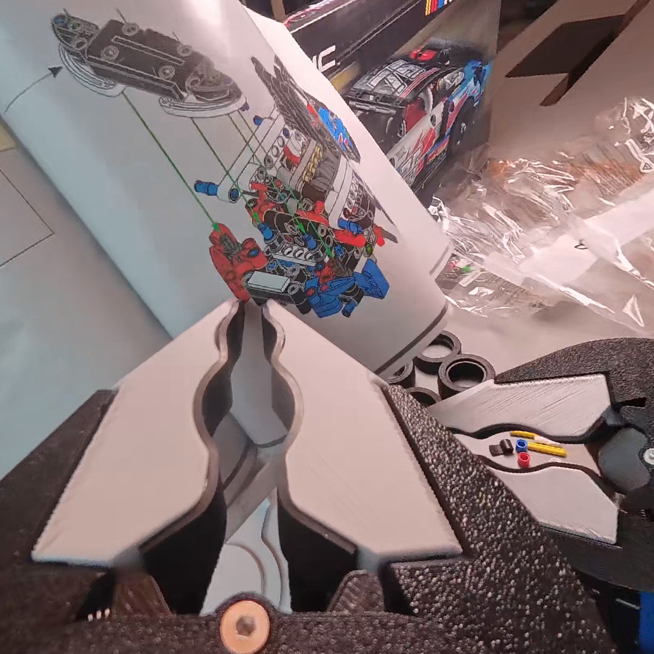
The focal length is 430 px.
How far away does the race-car set box at (407, 70) sit from the point where this was shot, in inches? Reply in plain English.
Answer:
Along the camera's viewing axis, the race-car set box at (407, 70) is 16.6 in out.
What is the distance between the camera and the point at (335, 20), in inches? Reply in plain English.
Answer:
Relative to the camera, the point at (335, 20) sits at a depth of 13.9 in.
Checking: how far is the point at (208, 436) from my camera right now, in inches? Reply in plain English.
Answer:
The estimated depth of the point at (208, 436) from the camera is 3.2 in.
Say the depth of the point at (251, 600). (Unit: inches) Reply in plain English.
Answer:
The point at (251, 600) has a depth from the camera of 2.1 in.
I need to know which is nearer the camera, the point at (212, 529) or the point at (540, 211). Reply in plain English.
Answer:
In the comparison between the point at (212, 529) and the point at (540, 211), the closer to the camera is the point at (212, 529).
Let me know the depth of the point at (541, 62). (Unit: inches) Reply in plain English.
Answer:
The point at (541, 62) lies at roughly 31.6 in from the camera.
Estimate how far from the lens the point at (136, 357) is. (Unit: inches) Reply in plain English.
Answer:
From the lens, the point at (136, 357) is about 5.6 in away.
